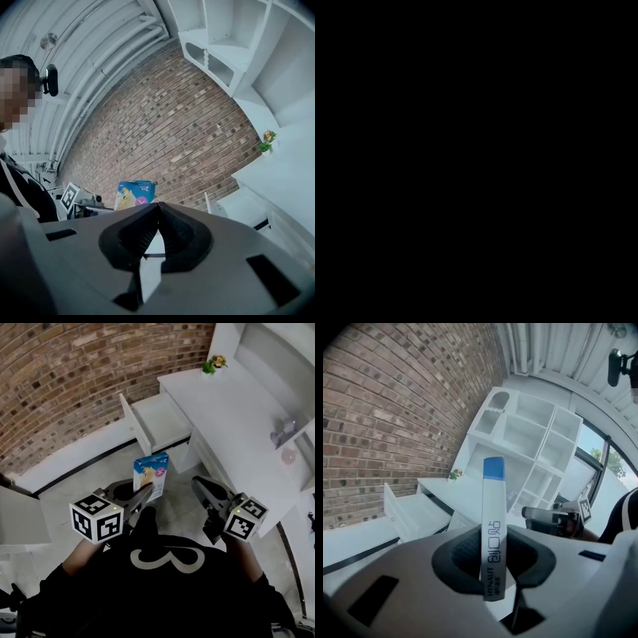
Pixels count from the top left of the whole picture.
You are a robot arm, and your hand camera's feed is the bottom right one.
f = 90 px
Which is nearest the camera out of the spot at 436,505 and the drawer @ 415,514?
The drawer @ 415,514

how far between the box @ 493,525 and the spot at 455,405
About 995 millimetres

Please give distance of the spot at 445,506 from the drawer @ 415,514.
About 264 millimetres

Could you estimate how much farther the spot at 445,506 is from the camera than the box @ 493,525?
About 685 millimetres

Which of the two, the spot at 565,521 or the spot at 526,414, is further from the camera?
The spot at 526,414

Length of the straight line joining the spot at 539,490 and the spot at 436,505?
About 1021 millimetres

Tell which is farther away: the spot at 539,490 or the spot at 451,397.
The spot at 539,490

